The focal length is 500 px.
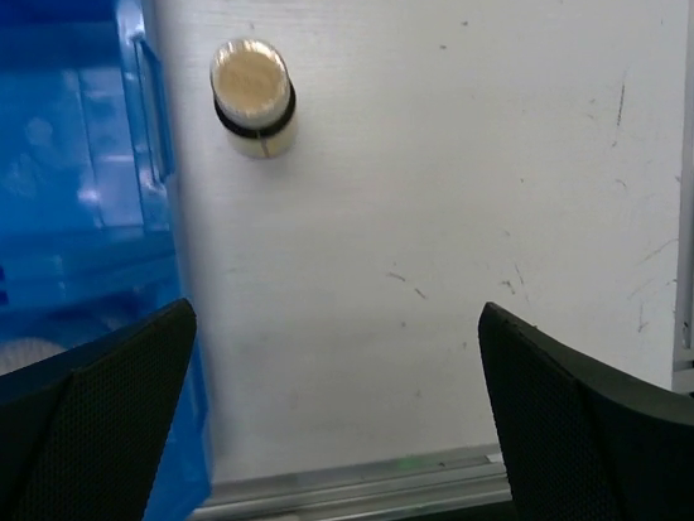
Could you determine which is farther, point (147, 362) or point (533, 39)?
point (533, 39)

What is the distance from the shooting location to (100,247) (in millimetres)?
233

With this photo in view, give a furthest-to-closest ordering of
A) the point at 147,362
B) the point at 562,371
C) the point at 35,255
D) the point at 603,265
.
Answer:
the point at 603,265, the point at 35,255, the point at 147,362, the point at 562,371

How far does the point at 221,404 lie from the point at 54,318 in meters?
0.131

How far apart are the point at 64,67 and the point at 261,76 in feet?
0.639

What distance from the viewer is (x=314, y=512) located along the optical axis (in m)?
0.378

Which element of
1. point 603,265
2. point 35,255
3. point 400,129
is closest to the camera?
point 35,255

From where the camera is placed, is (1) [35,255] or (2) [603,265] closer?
(1) [35,255]

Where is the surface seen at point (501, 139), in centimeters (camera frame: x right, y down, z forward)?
(11.0, -8.7, 35.0)

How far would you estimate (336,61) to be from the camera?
32.6 cm

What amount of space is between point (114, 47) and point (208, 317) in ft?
0.593

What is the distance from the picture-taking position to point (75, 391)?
8.7 centimetres

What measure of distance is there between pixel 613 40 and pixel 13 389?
40.8cm

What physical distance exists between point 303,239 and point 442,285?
107 mm

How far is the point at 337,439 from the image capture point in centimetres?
37.0

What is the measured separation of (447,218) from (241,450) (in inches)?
8.85

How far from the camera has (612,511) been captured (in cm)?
7.2

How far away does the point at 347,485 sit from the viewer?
14.89 inches

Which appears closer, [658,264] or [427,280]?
[427,280]

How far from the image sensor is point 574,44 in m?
0.346

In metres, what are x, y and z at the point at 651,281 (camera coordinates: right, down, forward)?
(0.243, 0.017, 0.386)

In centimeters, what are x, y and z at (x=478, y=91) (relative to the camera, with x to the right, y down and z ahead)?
(9.2, -11.8, 34.2)

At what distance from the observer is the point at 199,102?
0.318 metres
